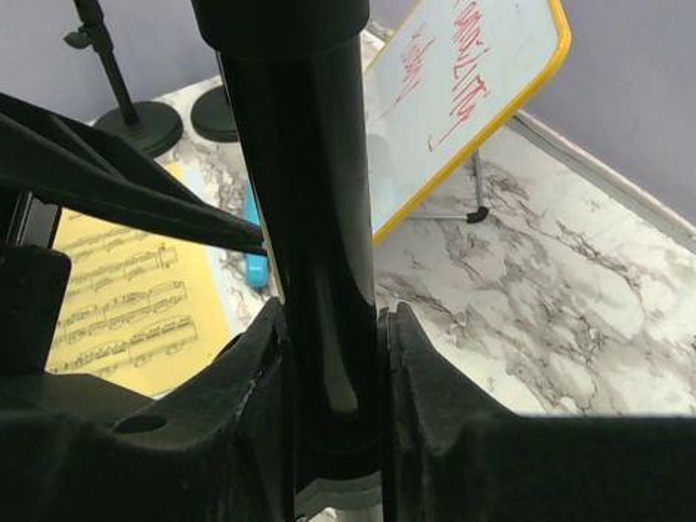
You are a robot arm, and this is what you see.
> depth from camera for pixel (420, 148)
It's about 45.3 cm away.
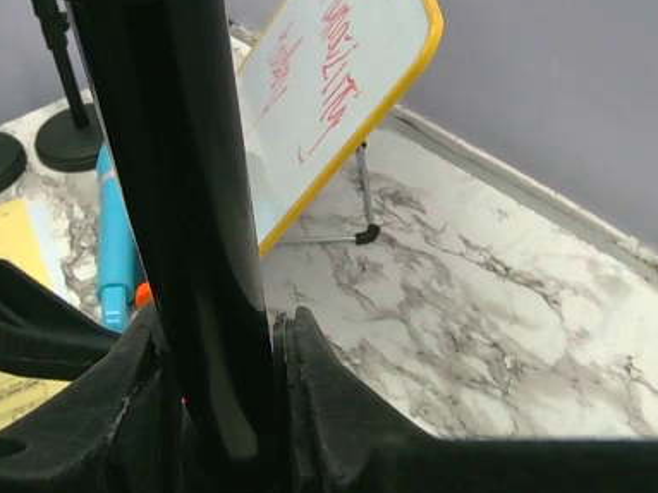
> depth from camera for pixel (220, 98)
It's about 8.4 cm away.
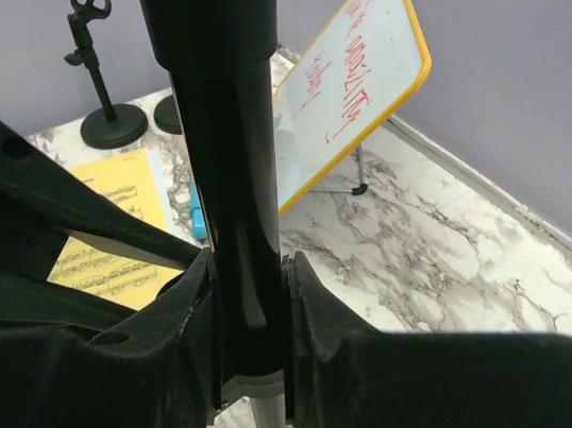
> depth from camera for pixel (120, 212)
It's about 15.0 cm away.
